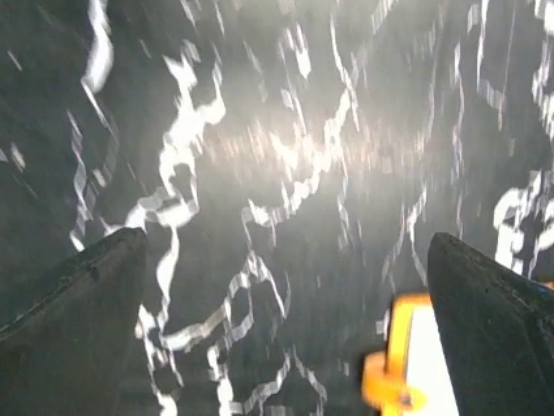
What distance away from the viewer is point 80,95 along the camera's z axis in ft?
0.84

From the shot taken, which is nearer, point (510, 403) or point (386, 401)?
point (510, 403)

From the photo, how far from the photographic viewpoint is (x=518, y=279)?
4.24 inches

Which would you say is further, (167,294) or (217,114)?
(167,294)

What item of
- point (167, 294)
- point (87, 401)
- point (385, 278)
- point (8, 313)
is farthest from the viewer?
point (385, 278)

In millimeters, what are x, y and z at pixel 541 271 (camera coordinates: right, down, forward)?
(162, 39, 342)

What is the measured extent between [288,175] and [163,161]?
63 mm

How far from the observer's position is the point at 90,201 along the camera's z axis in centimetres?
27.6

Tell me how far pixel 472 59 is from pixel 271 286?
0.524 ft

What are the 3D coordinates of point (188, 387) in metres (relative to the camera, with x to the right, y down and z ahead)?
(-0.050, 0.102, 0.330)

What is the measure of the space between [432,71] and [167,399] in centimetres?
23.3

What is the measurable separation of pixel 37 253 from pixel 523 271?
27.5cm

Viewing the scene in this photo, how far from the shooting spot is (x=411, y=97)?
283 millimetres

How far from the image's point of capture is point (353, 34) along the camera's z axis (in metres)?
0.27

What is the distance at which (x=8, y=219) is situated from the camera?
27.3 centimetres

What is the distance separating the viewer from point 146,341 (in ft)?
1.03

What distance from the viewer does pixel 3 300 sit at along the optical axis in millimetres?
98

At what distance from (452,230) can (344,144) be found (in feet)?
0.28

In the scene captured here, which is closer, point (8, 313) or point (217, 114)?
point (8, 313)

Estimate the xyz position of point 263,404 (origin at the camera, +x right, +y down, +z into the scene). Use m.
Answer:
(-0.007, 0.117, 0.344)

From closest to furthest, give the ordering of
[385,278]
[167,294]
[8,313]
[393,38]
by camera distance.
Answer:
[8,313] < [393,38] < [167,294] < [385,278]

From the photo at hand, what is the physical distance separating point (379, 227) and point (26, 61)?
193 mm

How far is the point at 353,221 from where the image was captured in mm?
305
